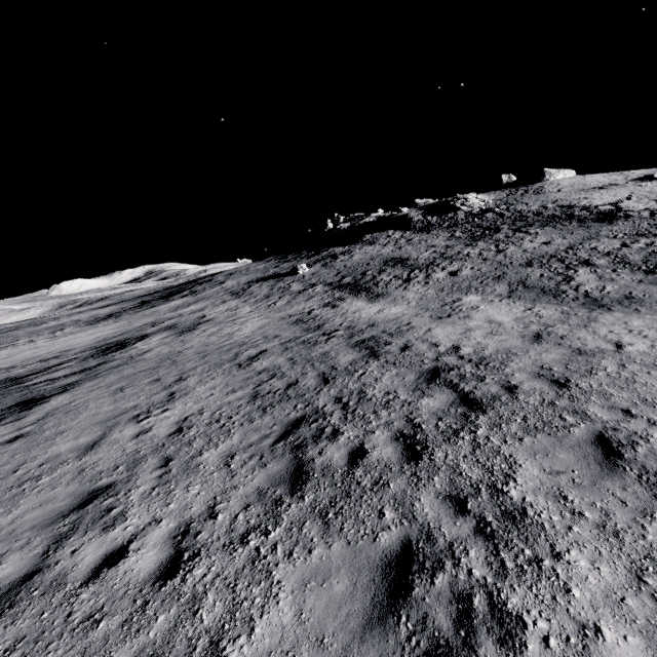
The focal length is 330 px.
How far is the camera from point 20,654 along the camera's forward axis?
3717mm

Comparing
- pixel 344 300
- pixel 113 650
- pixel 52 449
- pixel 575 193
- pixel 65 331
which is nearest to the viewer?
pixel 113 650

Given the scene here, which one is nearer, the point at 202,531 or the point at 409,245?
the point at 202,531

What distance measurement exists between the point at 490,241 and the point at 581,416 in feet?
85.9

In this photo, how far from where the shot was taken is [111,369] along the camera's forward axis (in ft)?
49.2

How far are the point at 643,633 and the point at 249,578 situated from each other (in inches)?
163

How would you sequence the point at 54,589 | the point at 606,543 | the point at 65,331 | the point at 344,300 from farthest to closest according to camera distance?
the point at 65,331 > the point at 344,300 > the point at 54,589 > the point at 606,543

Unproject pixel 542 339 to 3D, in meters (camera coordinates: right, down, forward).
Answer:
(6.71, 0.34, 10.30)

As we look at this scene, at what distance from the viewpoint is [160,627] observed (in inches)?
149

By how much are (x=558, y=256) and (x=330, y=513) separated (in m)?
22.0

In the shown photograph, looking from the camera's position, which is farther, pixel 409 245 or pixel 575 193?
pixel 575 193

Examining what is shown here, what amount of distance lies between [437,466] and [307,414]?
3437 millimetres

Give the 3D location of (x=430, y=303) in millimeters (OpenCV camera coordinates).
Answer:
(5373, -1323, 17281)

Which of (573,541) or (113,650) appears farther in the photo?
(573,541)

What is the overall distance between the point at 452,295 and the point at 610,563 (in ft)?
50.6

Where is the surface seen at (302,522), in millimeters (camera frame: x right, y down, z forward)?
(-398, 2938, 4988)

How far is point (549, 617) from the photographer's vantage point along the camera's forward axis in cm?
331

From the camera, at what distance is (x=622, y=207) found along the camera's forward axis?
29.6 meters

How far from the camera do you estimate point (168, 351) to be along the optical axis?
643 inches

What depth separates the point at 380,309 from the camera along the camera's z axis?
703 inches

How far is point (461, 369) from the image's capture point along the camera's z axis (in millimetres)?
9133

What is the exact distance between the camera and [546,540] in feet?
13.4

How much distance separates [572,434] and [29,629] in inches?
330
